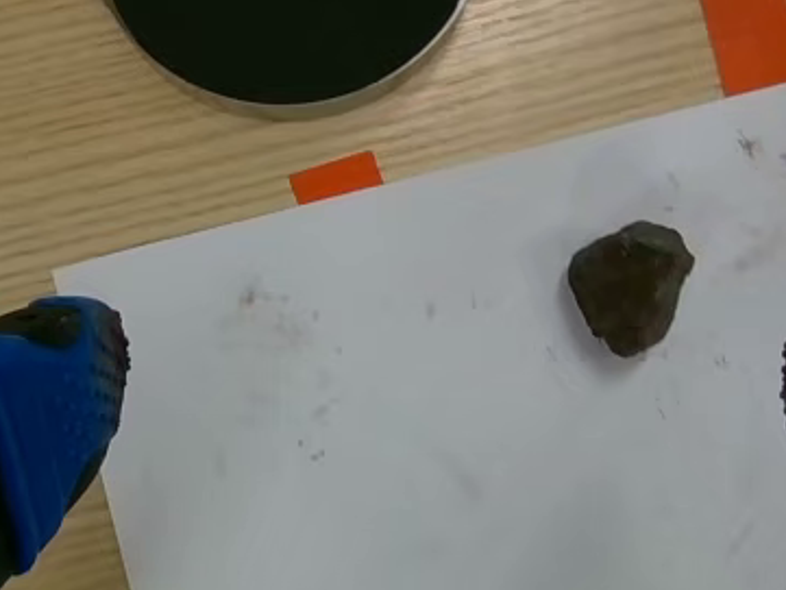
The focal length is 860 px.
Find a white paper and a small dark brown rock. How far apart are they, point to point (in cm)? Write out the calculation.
White paper: pixel (486, 582), depth ≈ 19.5 cm
Small dark brown rock: pixel (630, 273), depth ≈ 17.9 cm
Gap in the image plane ≈ 7.5 cm
Depth gap = 19.5 - 17.9 = 1.6 cm
Distance = √(gap in the image plane² + depth gap²) = √(7.5² + 1.6²) = 7.7 cm
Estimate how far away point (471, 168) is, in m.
0.197
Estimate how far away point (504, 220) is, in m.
0.197
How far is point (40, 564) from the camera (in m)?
0.193
